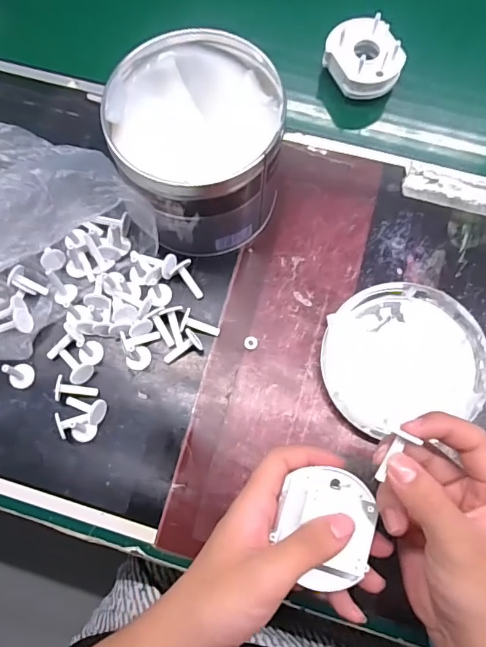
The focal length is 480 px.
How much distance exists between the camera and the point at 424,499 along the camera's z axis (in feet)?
0.82

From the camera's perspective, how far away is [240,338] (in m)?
0.40

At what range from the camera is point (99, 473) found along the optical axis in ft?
1.19

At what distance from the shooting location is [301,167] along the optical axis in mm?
449

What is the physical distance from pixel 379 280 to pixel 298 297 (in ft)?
0.23

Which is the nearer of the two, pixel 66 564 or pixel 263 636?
pixel 263 636

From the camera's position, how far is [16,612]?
1.78 m

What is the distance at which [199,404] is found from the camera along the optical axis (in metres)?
0.38

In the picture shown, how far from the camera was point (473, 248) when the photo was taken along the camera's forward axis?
1.395 feet

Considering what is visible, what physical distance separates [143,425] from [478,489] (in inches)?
9.40

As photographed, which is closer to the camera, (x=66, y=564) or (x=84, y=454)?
(x=84, y=454)

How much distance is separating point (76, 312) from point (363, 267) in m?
0.24

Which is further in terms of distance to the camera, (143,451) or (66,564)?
(66,564)

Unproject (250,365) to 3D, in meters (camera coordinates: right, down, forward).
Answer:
(0.006, 0.035, 0.391)

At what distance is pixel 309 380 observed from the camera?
38.7cm

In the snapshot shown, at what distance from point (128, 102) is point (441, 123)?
2.676ft

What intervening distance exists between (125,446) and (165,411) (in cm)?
4.2

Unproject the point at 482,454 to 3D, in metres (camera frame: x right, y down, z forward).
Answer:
(0.138, 0.077, 0.278)

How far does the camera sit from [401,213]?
0.44 meters

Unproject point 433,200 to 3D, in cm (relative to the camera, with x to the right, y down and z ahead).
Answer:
(16.6, -10.6, 44.1)

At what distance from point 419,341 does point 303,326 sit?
95 millimetres

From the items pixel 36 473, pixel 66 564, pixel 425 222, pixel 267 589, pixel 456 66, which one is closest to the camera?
pixel 267 589

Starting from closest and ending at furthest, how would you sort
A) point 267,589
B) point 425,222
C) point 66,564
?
point 267,589 < point 425,222 < point 66,564
